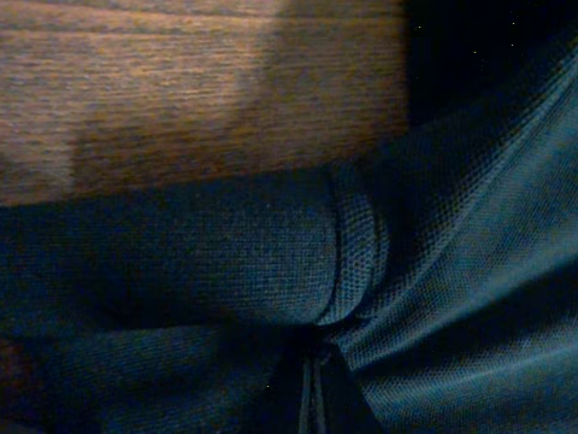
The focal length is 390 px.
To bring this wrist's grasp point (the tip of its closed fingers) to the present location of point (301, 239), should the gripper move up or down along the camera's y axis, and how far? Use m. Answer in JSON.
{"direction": "up", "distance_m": 0.029}

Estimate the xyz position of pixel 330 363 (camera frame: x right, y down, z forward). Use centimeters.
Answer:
(0.8, 2.9, 7.6)

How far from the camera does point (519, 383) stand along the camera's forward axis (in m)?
0.122

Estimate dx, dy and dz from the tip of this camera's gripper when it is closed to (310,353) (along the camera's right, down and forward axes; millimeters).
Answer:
(-1, -5, -12)

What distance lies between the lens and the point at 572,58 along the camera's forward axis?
0.085 m

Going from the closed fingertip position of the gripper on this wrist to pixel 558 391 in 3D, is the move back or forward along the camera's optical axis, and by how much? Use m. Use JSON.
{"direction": "forward", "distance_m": 0.032}

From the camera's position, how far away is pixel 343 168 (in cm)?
9.0

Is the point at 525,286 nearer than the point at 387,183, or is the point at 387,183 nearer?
the point at 387,183

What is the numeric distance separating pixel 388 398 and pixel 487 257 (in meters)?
0.048

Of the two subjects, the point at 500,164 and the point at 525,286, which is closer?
the point at 500,164

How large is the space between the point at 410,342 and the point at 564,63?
0.259ft

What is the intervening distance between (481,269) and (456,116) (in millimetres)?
41

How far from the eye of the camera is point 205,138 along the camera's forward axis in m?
0.089

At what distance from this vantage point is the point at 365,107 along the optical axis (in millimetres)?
95

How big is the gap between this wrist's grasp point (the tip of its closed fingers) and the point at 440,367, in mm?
40

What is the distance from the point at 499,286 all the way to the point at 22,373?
121mm

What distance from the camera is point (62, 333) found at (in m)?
0.083

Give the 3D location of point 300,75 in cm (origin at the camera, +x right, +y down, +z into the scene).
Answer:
(0.3, -3.3, 9.0)

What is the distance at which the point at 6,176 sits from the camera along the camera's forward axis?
0.083m

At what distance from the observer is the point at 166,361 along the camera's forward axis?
3.63 inches

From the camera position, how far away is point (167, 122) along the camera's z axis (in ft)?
0.285

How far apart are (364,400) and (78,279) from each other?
2.29 inches

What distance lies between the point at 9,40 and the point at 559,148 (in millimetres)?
129

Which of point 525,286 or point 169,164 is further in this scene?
point 525,286

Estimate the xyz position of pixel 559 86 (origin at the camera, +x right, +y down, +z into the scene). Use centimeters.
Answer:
(6.3, -3.0, 8.6)
